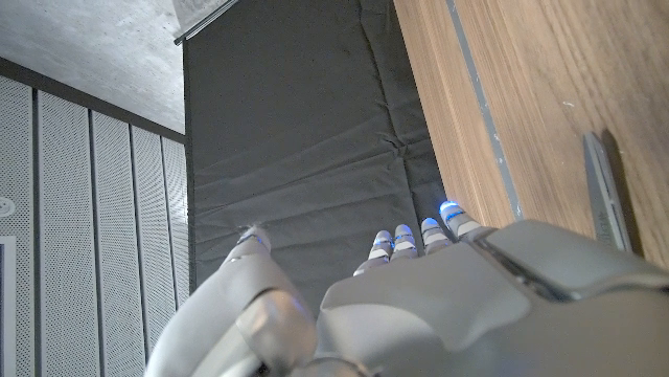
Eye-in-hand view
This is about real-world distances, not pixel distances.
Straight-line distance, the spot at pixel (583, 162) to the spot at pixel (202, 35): 1300 millimetres.
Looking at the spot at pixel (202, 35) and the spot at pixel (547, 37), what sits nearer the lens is the spot at pixel (547, 37).
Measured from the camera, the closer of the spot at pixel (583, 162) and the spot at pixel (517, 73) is the spot at pixel (583, 162).
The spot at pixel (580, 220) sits 160 millimetres from the camera.
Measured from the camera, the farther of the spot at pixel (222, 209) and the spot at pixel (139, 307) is the spot at pixel (139, 307).
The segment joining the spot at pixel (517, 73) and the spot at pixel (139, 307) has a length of 1817 millimetres.
